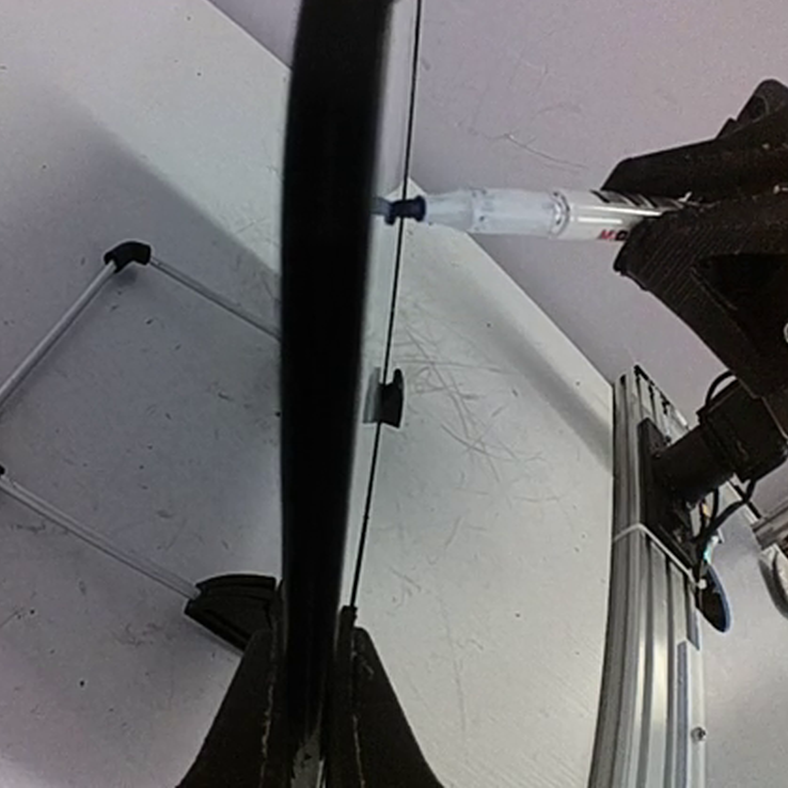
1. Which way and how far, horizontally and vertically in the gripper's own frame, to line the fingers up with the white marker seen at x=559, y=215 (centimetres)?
4.7 cm right; 5.6 cm up
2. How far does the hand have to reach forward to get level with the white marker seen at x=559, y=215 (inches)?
2.1 in
